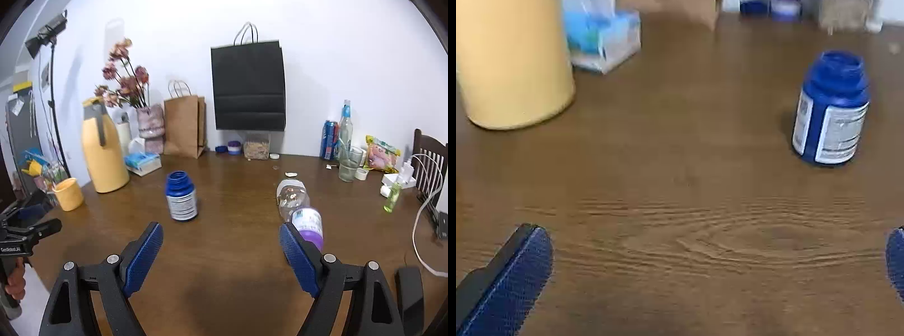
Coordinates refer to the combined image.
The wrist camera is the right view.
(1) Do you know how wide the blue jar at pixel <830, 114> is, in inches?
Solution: About 2.4 in.
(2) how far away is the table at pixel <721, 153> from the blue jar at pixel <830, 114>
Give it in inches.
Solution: About 4.3 in.
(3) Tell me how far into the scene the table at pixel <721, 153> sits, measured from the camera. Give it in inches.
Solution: About 14.6 in.
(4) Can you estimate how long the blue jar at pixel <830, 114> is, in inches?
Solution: About 4.2 in.
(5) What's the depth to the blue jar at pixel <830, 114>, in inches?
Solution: About 13.0 in.
